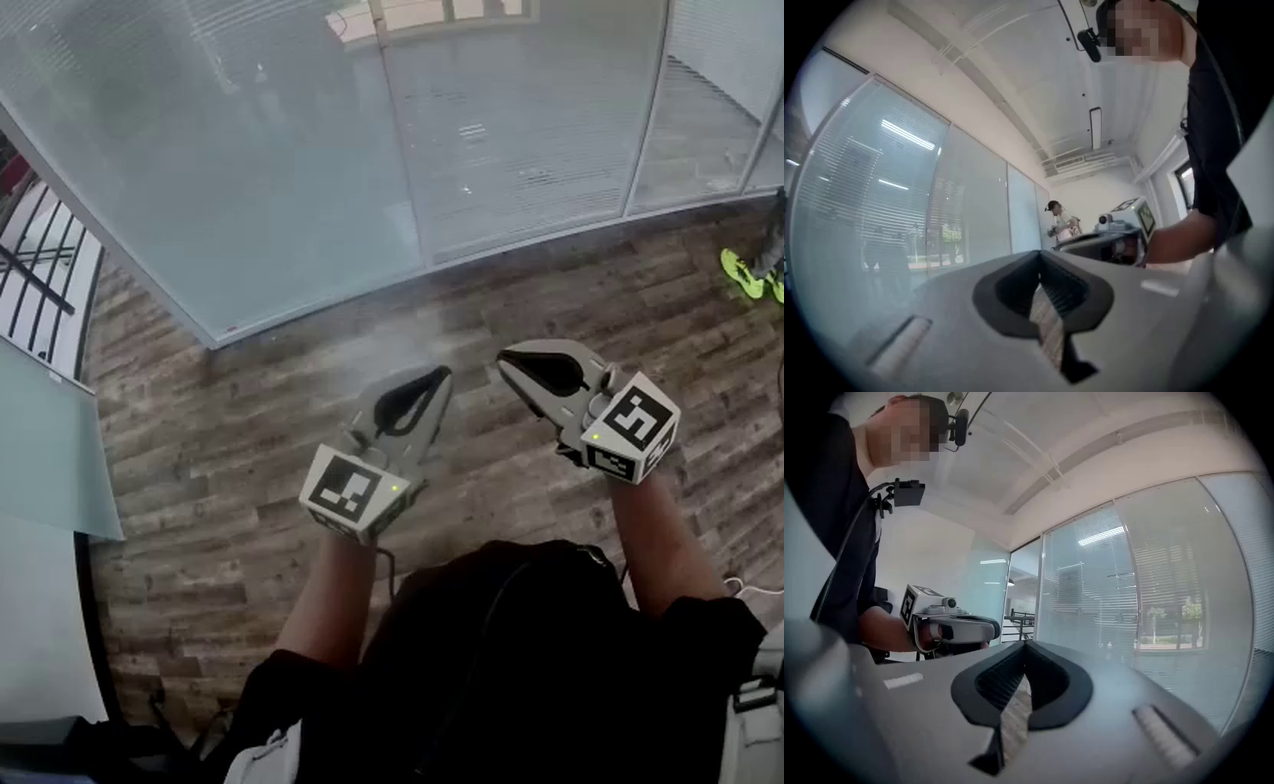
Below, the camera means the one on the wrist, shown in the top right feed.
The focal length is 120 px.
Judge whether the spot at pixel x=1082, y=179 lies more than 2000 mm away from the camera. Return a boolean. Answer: True
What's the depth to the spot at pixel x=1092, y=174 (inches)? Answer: About 134.3 in
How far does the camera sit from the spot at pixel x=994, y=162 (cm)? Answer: About 156.9 cm
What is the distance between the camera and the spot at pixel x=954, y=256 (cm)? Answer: About 79.3 cm
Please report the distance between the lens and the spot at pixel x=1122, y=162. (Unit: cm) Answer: About 284.0 cm
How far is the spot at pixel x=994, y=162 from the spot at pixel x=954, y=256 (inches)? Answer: About 49.2 in
